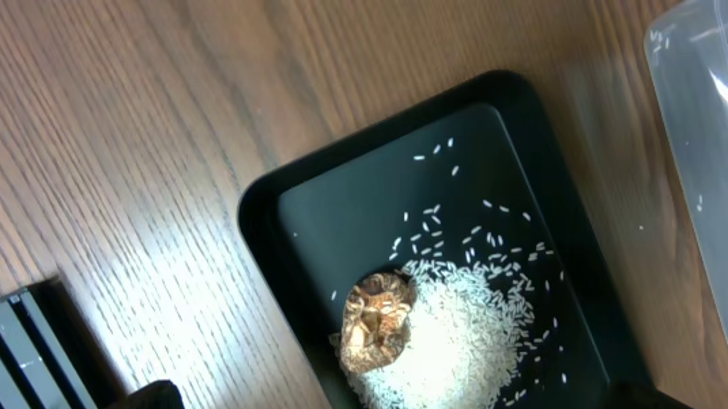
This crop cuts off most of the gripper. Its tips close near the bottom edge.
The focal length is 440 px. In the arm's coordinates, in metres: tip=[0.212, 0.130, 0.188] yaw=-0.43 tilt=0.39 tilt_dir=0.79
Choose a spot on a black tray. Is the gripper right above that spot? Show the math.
Black tray: pixel (324, 208)
Spot straight below the gripper: (348, 269)
Gap right in the image: about -0.016 m
Gap up in the image: about 0.039 m
Image right, in the arm's axes = (cos(yaw), sin(yaw)) = (cos(-0.43), sin(-0.43)) = (0.909, -0.417)
Image up, in the arm's axes = (-sin(yaw), cos(yaw)) = (0.417, 0.909)
Move = gap right * image right + gap up * image up = -0.016 * (0.909, -0.417) + 0.039 * (0.417, 0.909) = (0.002, 0.042) m
Target = tip + move = (0.212, 0.130) + (0.002, 0.042) = (0.214, 0.172) m
Distance to move = sqrt(0.002^2 + 0.042^2) = 0.042 m
Lined up (within 0.02 m)? 0.042 >= 0.02, so no
